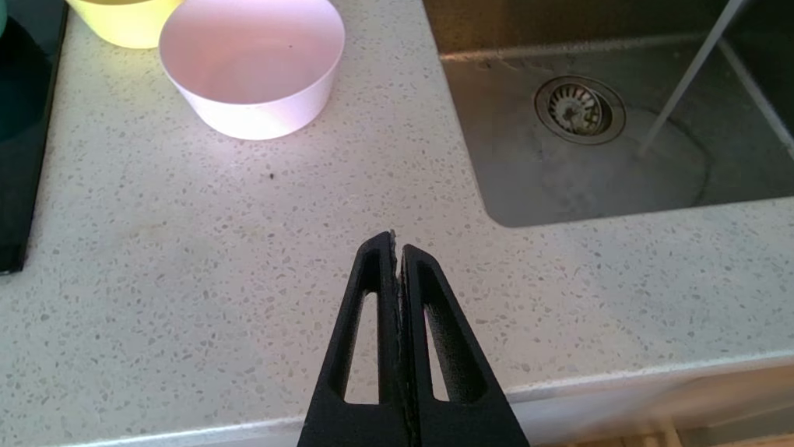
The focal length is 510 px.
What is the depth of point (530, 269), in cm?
29.9
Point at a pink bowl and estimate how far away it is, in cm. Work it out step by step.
Location: (253, 61)
Opposite edges: (162, 64), (338, 64)
Span in pixels = 338 − 162 = 176 px
Physical span ≈ 11.5 cm
Distance from the camera = focal length × physical span ÷ span in pixels = 510 × 11.5 ÷ 176 = 33.3 cm
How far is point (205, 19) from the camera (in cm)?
35.1
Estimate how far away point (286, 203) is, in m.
0.32
